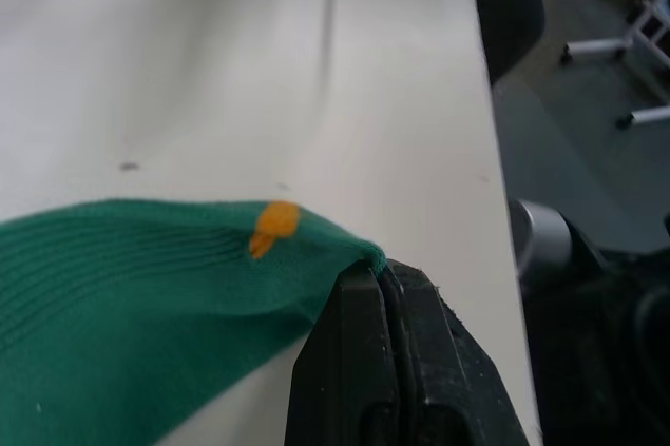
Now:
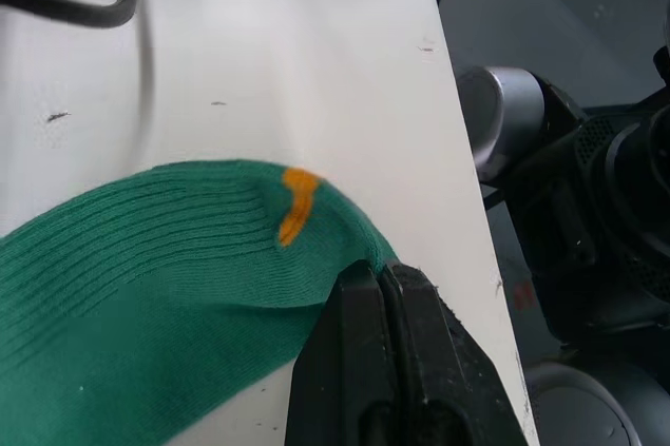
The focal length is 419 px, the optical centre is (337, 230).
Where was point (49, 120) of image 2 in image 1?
[126, 165]
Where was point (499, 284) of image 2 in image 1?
[531, 418]
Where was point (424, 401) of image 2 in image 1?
on the gripper
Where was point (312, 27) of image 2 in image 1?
[382, 132]
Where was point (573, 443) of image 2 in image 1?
out of view
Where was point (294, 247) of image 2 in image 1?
hidden
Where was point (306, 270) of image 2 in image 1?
hidden
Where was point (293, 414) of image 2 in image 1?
on the gripper
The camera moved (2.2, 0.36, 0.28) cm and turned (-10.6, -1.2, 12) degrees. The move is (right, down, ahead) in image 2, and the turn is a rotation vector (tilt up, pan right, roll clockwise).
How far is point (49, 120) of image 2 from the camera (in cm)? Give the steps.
In image 1: (126, 165)
Lens distortion: small
Corrected for the turn = (126, 165) rotated by (10.6, 1.2, -12) degrees = (112, 131)
Shift in x = 112 - 49 = 63 px
Pixels from centre = 112 - 337 = -225 px
Depth = (focal length * move right - pixels from centre * move ahead) / shift = (419 * 2.2 - (-225) * 0.28) / 63 = (921.8 - (-63)) / 63 = 984.8 / 63 = 15.6 cm
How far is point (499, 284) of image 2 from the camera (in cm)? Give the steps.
In image 1: (531, 418)
Lens distortion: small
Corrected for the turn = (531, 418) rotated by (10.6, 1.2, -12) degrees = (557, 291)
Shift in x = 557 - 499 = 58 px
Pixels from centre = 557 - 337 = 220 px
Depth = (focal length * move right - pixels from centre * move ahead) / shift = (419 * 2.2 - 220 * 0.28) / 58 = (921.8 - 61.6) / 58 = 860.2 / 58 = 14.8 cm
